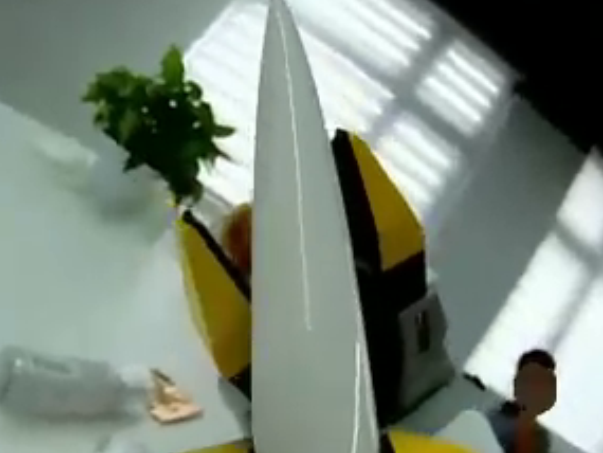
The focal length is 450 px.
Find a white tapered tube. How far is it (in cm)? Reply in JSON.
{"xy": [316, 435], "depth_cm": 8.4}
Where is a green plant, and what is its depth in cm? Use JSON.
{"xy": [161, 117], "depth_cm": 90.0}
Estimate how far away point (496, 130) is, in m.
2.597
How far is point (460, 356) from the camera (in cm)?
252.9
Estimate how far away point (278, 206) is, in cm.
11.5
